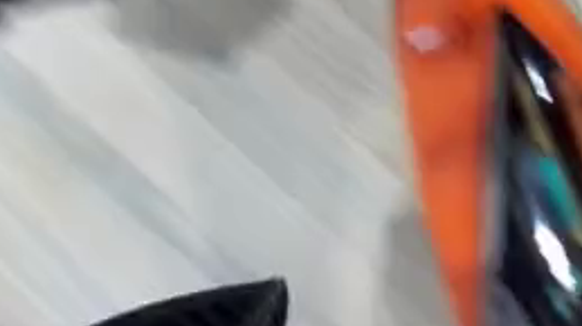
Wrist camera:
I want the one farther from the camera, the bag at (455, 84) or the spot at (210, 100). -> spot at (210, 100)
